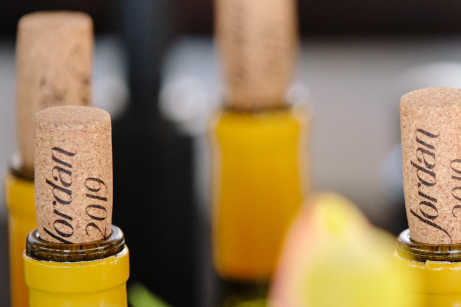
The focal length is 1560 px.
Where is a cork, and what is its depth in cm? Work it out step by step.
Position in the image: (51, 67)
Endpoints: (24, 166), (66, 11)
Size in the image = sqrt((66 - 24)^2 + (166 - 11)^2) = 161 px
Real size: about 5.3 cm
Depth = focal length * real size / size in the image = 1560 * 5.3 / 161 = 51.4 cm
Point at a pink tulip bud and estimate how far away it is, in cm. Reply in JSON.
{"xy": [337, 303], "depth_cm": 36.2}
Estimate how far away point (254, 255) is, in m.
0.594
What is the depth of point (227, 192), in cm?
58.7
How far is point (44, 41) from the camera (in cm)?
51.4
